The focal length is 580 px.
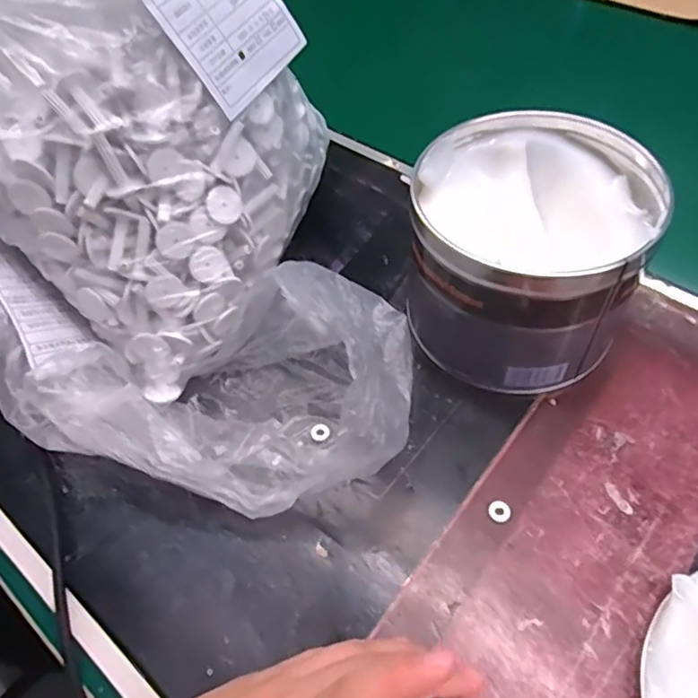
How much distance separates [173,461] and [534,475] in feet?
0.618

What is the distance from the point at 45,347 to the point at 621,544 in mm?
321

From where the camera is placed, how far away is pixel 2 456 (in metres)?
0.340

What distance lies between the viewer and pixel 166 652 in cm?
27.3

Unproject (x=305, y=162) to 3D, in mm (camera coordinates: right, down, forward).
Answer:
(-28, -118, 371)

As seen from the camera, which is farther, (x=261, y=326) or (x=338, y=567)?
(x=261, y=326)

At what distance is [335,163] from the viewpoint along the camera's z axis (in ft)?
1.584

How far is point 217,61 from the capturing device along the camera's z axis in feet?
0.967

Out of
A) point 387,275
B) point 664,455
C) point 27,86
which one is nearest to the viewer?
point 27,86

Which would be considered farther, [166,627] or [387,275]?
[387,275]

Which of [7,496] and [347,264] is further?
[347,264]

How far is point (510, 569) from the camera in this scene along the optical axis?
28.6 cm

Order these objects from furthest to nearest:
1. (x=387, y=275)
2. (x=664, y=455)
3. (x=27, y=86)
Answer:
1. (x=387, y=275)
2. (x=664, y=455)
3. (x=27, y=86)

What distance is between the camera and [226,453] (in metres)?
0.316

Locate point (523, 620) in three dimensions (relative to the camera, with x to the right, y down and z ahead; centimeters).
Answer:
(8.1, 12.7, 27.3)

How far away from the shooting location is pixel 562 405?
33.5 cm

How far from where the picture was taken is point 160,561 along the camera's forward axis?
297 millimetres

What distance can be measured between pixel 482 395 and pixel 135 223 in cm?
21.5

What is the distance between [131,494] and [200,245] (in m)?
0.142

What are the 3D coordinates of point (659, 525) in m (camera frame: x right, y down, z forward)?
(0.156, 0.088, 0.293)

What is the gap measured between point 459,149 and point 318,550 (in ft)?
0.778

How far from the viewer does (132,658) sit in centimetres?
27.2

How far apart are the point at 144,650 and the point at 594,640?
20.7 centimetres
